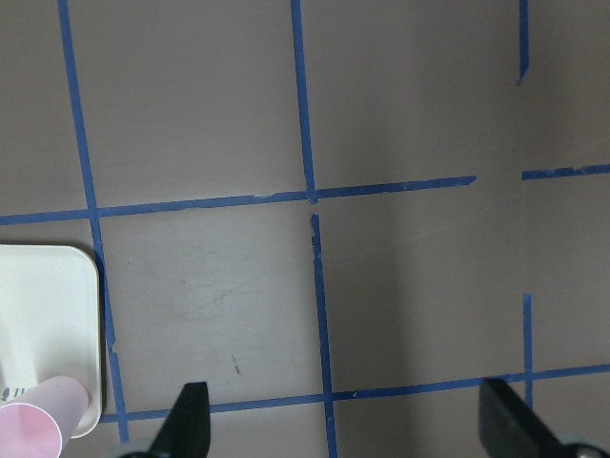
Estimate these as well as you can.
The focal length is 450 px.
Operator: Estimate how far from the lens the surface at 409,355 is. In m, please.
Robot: about 0.527 metres
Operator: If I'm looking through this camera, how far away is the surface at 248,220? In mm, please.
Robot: about 495 millimetres
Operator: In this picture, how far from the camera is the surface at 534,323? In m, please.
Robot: about 0.528 metres
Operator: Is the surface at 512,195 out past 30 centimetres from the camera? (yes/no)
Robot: yes
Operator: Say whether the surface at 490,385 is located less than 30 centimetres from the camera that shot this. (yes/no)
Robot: yes
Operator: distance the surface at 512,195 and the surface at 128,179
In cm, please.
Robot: about 42.6 centimetres
